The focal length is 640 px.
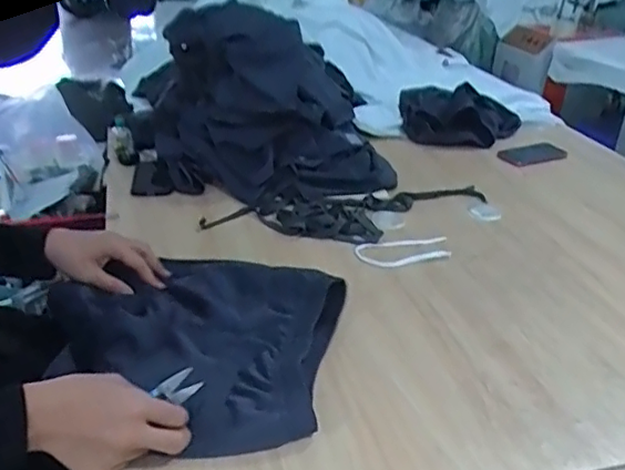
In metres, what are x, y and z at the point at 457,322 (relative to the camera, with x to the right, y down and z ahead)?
(0.198, 0.119, 0.871)

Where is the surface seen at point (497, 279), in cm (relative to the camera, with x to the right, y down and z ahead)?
(28.6, 6.9, 98.4)

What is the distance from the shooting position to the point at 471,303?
92.0 cm

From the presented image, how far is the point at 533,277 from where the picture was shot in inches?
39.45

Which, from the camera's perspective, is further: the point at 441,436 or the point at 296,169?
the point at 296,169

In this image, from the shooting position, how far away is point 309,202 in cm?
112.3

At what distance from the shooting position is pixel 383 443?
2.196 ft

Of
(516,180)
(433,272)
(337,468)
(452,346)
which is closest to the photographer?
(337,468)

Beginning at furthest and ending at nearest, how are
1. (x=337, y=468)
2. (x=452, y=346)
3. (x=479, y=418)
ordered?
(x=452, y=346) → (x=479, y=418) → (x=337, y=468)

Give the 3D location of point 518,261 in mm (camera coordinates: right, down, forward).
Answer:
(337, 43, 1043)

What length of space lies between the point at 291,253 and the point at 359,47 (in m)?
0.915

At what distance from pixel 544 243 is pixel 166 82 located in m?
0.860

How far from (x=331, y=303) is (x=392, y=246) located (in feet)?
0.816

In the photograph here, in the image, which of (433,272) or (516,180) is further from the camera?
(516,180)

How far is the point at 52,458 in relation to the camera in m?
0.603

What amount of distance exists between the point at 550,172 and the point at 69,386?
1.089 m

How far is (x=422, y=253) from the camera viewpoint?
103.4cm

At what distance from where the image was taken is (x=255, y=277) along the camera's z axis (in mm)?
883

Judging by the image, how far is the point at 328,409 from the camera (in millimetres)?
710

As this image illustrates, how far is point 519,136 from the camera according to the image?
58.52 inches

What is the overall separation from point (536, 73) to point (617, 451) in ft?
7.216

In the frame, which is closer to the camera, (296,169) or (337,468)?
(337,468)

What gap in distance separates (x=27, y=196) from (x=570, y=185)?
122.5 centimetres
